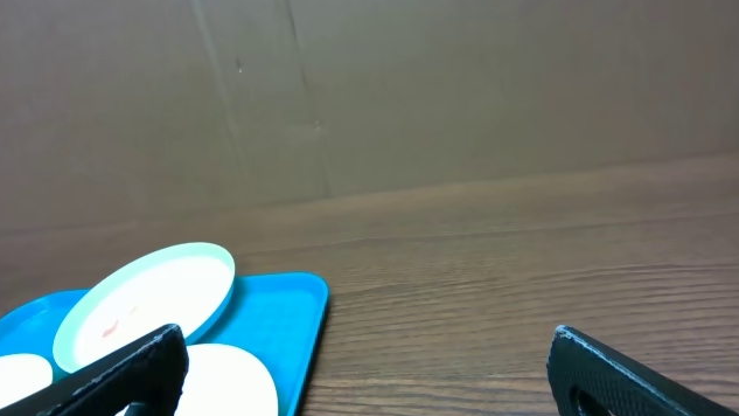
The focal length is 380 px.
Measured from the camera, the closer of the white plate at (229, 381) and the spot at pixel (69, 389) is the spot at pixel (69, 389).
Measured from the camera, the cardboard wall at (462, 91) is 55.8 cm away.
Along the camera's viewing axis, the spot at pixel (695, 327) is 29.9 cm out.
The spot at pixel (355, 400) and the tray at (293, 319) differ in depth, and the closer of them is the spot at pixel (355, 400).
The white plate at (229, 381) lies at a distance from the tray at (293, 319) of about 8.8 cm.
From the viewpoint of this photo, the light blue plate at (141, 304) is 43.8 cm away.
Along the optical axis, the spot at pixel (640, 32) is offset behind the spot at pixel (225, 382) by 18.6 cm.
